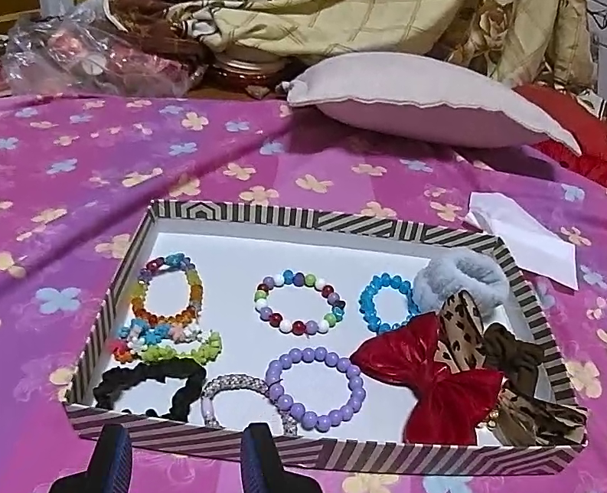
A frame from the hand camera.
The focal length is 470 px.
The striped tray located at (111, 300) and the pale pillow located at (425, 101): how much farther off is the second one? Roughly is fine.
by 26 cm
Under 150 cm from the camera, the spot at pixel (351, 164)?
yes
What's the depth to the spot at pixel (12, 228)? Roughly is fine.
42 cm, roughly.
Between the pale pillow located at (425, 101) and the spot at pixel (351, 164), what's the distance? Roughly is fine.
About 13 cm apart.
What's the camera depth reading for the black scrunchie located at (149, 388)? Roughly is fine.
The camera is 28 cm from the black scrunchie located at (149, 388).
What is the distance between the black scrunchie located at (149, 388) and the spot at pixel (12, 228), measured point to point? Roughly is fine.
Just about 26 cm.
